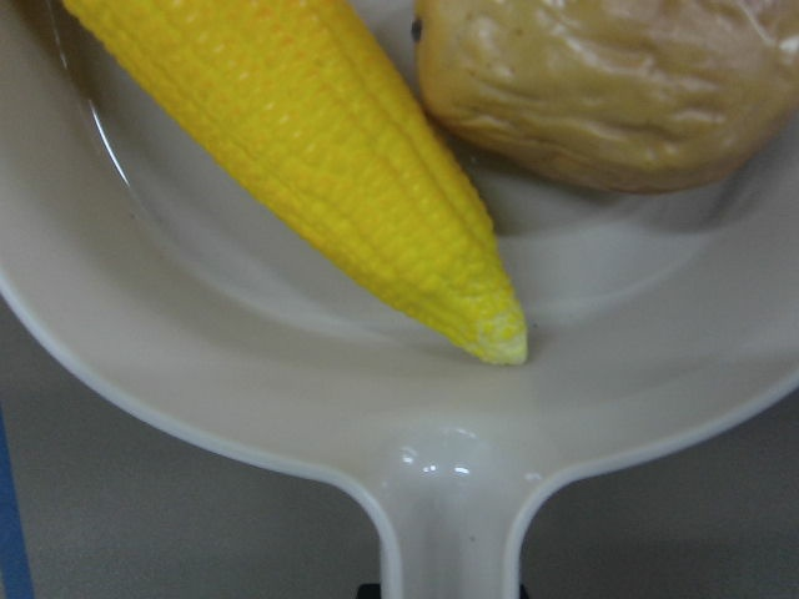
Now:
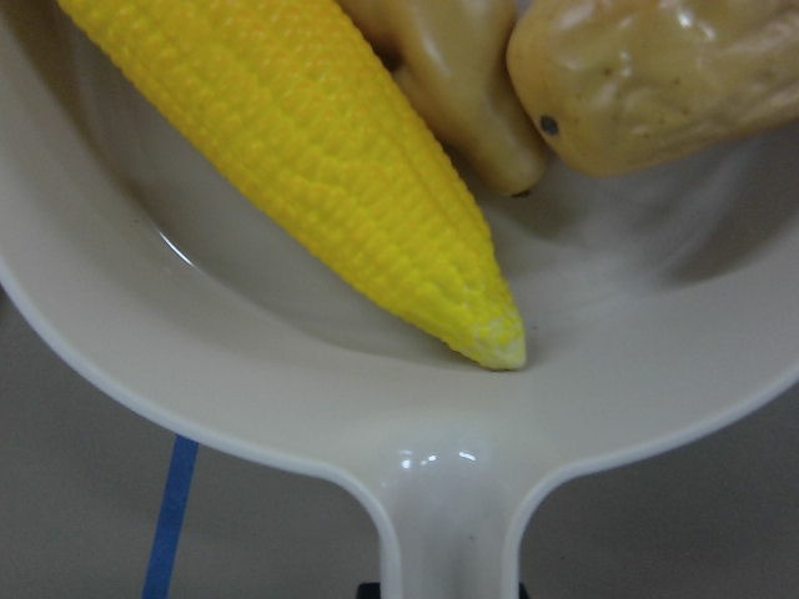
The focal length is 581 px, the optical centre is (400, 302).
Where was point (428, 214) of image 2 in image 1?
moved
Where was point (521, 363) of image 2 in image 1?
moved
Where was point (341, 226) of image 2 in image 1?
moved
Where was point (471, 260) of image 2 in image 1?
moved
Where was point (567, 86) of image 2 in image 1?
out of view
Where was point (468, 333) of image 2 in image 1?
moved
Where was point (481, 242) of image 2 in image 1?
moved
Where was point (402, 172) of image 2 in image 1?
moved
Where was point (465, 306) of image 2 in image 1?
moved
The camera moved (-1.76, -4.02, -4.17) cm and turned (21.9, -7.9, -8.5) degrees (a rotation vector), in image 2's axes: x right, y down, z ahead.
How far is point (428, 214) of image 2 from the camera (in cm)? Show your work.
In image 1: it moved, so can't triangulate
Depth ≈ 14.6 cm
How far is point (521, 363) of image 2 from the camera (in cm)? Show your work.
In image 1: it moved, so can't triangulate
Depth ≈ 16.7 cm
